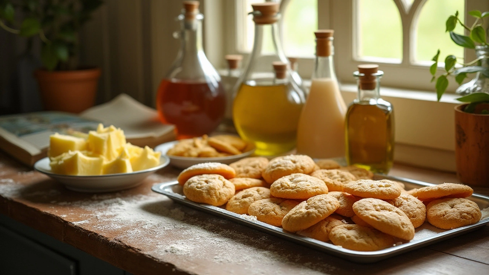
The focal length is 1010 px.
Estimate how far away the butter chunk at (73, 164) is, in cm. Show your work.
Opposite edges: (49, 163), (102, 163)
True span ≈ 8.5 cm
Span in the image = 102 - 49 = 53 px
Depth = focal length × true span / span in the image = 1010 × 8.5 / 53 = 162.0 cm
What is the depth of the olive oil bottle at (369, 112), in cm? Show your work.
Opposite edges: (369, 64), (369, 170)
True span ≈ 17.2 cm
Span in the image = 170 - 64 = 106 px
Depth = focal length × true span / span in the image = 1010 × 17.2 / 106 = 163.9 cm
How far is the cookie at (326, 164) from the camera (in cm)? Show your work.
Opposite edges: (316, 164), (339, 164)
True span ≈ 3.7 cm
Span in the image = 339 - 316 = 23 px
Depth = focal length × true span / span in the image = 1010 × 3.7 / 23 = 162.5 cm
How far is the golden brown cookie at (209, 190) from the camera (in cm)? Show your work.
Opposite edges: (184, 184), (234, 193)
True span ≈ 7.7 cm
Span in the image = √((234 - 184)² + (193 - 184)²) = 51 px
Depth = focal length × true span / span in the image = 1010 × 7.7 / 51 = 152.5 cm
